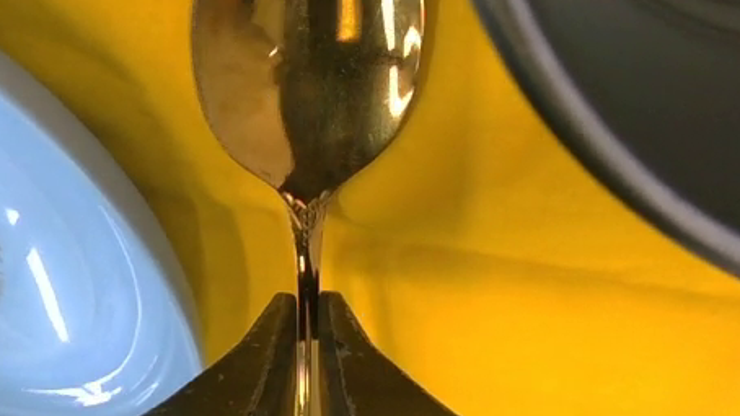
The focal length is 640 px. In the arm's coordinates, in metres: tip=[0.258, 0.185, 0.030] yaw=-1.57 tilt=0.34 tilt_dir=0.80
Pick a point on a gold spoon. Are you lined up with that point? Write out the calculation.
Gold spoon: at (310, 0)
Where the gripper would land: (321, 265)
Offset right in the image ≈ -0.001 m
Offset up in the image ≈ 0.069 m
Image right, in the arm's axes = (cos(yaw), sin(yaw)) = (cos(-1.57), sin(-1.57)) = (0.001, -1.000)
Image up, in the arm's axes = (-sin(yaw), cos(yaw)) = (1.000, 0.001)
Move = offset right · image right + offset up · image up = -0.001 · (0.001, -1.000) + 0.069 · (1.000, 0.001) = (0.069, 0.001) m
Target = tip + move = (0.258, 0.185) + (0.069, 0.001) = (0.327, 0.186) m
Distance to move = √(0.069² + 0.001²) = 0.069 m
Lined up (within 0.02 m)? 0.069 ≥ 0.02, so no
